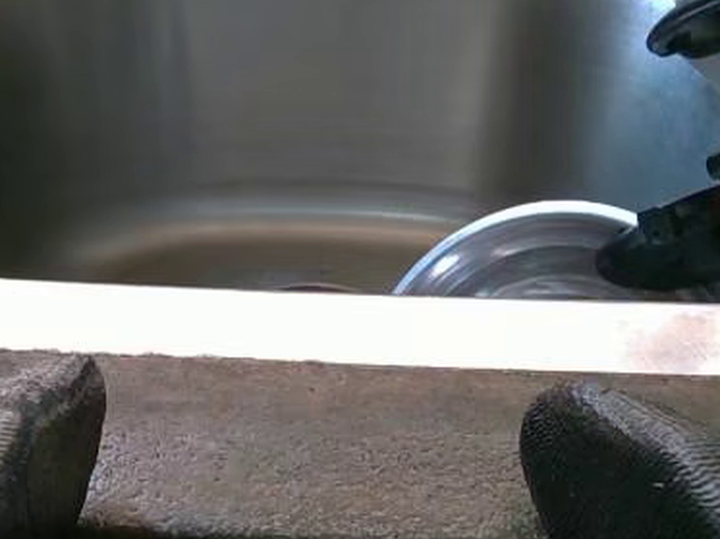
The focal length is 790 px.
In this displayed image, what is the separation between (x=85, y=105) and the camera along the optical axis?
1.672 ft

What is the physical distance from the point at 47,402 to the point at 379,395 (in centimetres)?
5.3

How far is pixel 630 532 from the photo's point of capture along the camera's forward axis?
79 millimetres

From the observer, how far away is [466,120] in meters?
0.568

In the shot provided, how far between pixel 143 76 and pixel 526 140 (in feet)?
0.862

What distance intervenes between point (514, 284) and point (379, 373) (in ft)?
0.610

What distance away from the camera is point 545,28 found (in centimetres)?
52.8

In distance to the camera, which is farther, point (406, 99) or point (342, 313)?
point (406, 99)

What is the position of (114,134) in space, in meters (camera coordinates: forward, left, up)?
(0.532, 0.169, 0.093)

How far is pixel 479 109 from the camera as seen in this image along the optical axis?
56.2cm

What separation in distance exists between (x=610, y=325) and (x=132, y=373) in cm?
8.2

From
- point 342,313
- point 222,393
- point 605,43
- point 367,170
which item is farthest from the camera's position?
point 367,170

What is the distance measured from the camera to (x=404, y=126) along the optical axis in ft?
1.900

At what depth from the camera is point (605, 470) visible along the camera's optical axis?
0.084 metres

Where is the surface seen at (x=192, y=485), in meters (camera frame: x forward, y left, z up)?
(0.099, 0.022, -0.028)

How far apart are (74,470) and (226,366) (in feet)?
0.127

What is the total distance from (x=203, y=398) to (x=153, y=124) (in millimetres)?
466

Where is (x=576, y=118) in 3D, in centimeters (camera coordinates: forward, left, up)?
(52.8, -13.5, 9.5)

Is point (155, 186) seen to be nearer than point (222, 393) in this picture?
No

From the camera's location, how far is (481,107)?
0.561m

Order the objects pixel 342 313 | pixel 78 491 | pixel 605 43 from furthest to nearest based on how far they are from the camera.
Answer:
pixel 605 43, pixel 342 313, pixel 78 491

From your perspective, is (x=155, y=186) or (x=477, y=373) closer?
(x=477, y=373)

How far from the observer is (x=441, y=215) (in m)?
0.592
